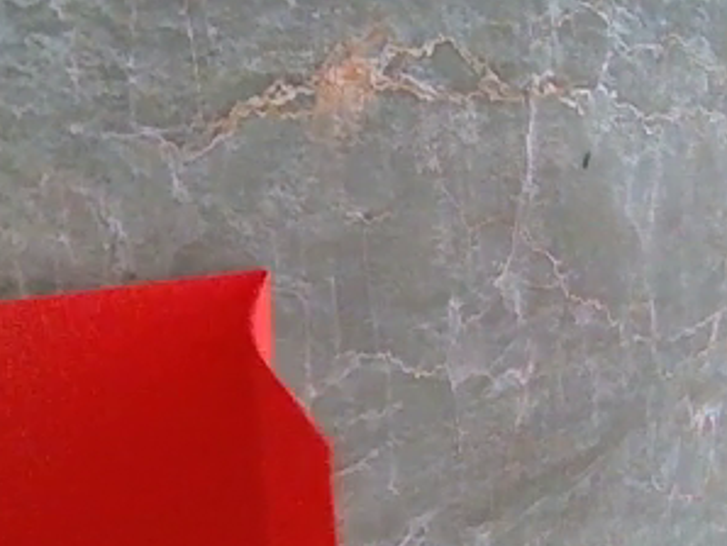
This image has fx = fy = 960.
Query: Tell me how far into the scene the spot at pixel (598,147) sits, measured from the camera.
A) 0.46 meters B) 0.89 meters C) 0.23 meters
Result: C
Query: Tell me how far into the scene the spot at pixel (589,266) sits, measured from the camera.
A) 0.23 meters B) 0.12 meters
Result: A
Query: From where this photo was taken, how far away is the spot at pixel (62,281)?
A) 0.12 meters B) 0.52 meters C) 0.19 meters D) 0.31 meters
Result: A
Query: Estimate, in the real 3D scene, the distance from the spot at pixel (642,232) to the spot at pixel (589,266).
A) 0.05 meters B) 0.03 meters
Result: B
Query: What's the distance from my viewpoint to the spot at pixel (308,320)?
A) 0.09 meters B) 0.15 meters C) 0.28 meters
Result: B
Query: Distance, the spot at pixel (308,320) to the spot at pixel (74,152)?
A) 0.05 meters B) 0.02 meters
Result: A
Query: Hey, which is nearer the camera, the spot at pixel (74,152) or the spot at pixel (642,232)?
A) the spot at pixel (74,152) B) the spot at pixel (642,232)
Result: A
